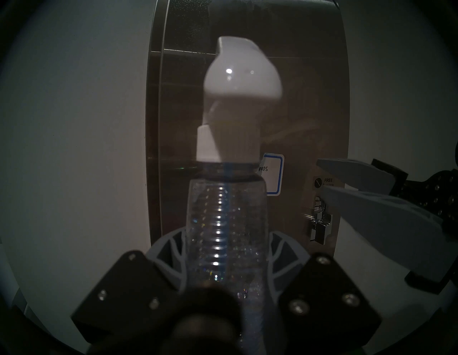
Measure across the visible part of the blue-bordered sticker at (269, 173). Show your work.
True size ≈ 5.9 cm
Edges: (267, 195), (272, 153)
Apparent size = √((272 − 267)² + (195 − 153)²) = 42 px
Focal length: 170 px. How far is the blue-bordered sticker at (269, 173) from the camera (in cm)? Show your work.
Distance = focal length × true size / apparent size = 170 × 5.9 / 42 = 23.9 cm
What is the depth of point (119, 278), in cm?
6.4
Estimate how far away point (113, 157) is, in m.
0.21
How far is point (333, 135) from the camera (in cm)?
26.8
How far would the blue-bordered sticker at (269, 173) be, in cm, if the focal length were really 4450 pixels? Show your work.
Distance = focal length × true size / apparent size = 4450 × 5.9 / 42 = 625.1 cm
